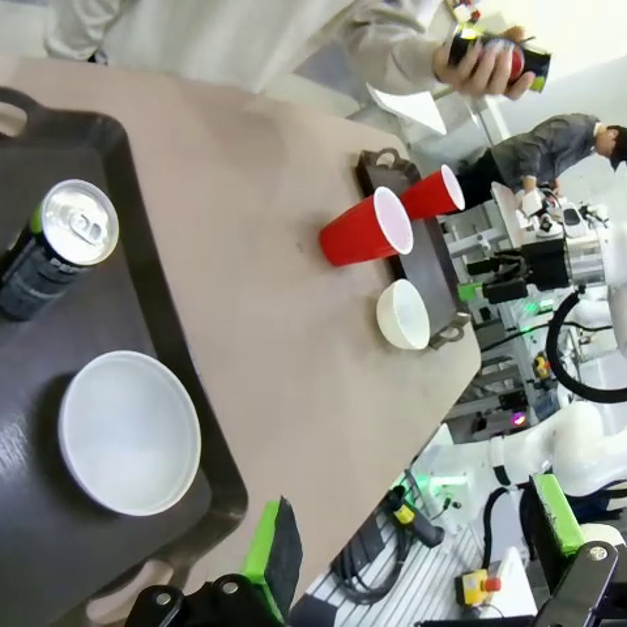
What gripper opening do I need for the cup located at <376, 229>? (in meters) From the image, the width of the cup located at <376, 229> is estimated at 0.082 metres.
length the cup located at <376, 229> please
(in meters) The maximum extent of the cup located at <376, 229> is roughly 0.128 metres.
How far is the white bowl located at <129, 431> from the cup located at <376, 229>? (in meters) Going straight from the white bowl located at <129, 431> to the cup located at <376, 229> covers 0.400 metres.
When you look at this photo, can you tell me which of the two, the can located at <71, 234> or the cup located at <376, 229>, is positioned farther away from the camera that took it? Of the can located at <71, 234> and the cup located at <376, 229>, the more remote from the camera is the cup.
